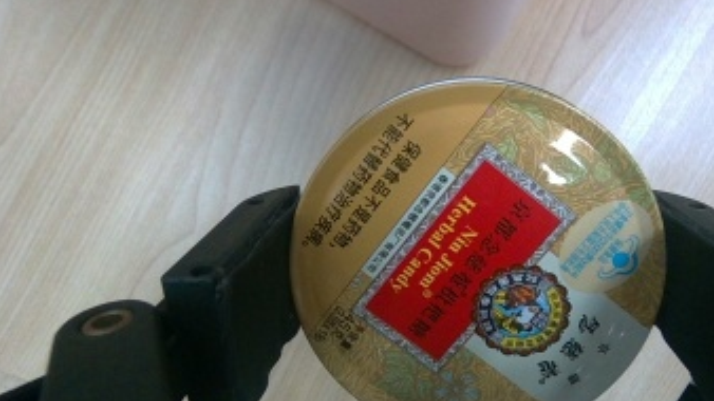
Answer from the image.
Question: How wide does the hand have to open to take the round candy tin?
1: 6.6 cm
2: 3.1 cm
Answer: 1

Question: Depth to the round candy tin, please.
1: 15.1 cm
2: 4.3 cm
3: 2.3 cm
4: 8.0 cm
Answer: 4

